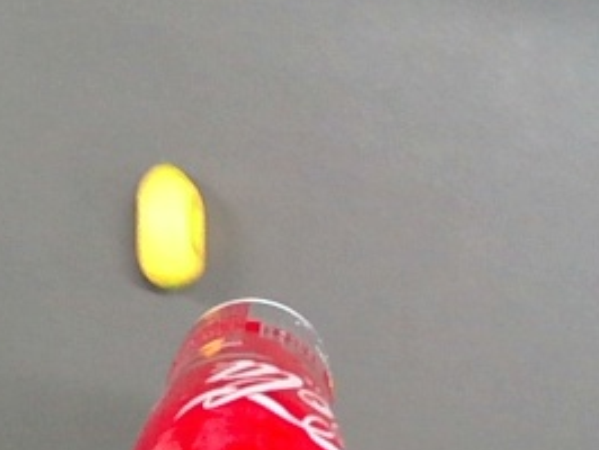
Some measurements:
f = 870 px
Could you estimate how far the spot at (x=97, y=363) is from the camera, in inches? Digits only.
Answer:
25.1
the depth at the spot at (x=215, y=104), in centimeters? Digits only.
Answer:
64.0
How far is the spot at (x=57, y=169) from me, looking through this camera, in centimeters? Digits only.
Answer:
63.7
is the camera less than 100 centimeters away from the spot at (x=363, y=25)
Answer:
yes
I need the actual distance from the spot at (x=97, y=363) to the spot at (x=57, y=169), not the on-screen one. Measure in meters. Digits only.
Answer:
0.146
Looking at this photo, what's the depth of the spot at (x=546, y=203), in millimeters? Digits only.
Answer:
644
